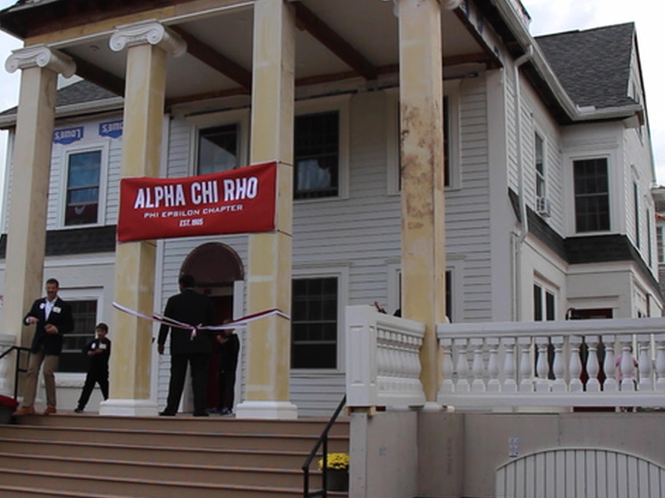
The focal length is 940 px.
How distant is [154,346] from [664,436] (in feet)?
30.9

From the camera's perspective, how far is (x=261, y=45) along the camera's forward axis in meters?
12.4

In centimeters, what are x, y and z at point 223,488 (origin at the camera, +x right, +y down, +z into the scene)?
(-109, 240, 931)

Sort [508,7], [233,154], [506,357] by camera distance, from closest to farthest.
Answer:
1. [506,357]
2. [508,7]
3. [233,154]

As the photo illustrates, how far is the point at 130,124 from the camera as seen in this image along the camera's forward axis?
13040mm

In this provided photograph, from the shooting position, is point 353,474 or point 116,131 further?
point 116,131

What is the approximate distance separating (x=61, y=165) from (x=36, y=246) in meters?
5.49

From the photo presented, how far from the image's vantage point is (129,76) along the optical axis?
13.3 metres

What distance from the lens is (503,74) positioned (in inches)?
594

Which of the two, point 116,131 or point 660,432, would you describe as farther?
point 116,131

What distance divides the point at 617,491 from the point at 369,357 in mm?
2948

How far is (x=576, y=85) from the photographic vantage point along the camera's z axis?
66.1 ft

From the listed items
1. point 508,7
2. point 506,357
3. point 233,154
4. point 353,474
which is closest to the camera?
point 353,474

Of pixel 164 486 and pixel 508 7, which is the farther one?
pixel 508 7

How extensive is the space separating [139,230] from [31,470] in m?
3.56

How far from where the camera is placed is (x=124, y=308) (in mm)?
12397

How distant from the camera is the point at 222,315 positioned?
16.5 meters

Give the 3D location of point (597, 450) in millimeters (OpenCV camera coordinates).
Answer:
(2688, 2049, 9676)

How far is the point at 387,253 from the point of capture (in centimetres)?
1536

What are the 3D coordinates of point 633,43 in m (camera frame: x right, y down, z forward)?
(6.76, -4.65, 21.48)

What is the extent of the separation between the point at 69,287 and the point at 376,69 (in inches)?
288

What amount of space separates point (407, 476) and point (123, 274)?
201 inches

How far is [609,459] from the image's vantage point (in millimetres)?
9635
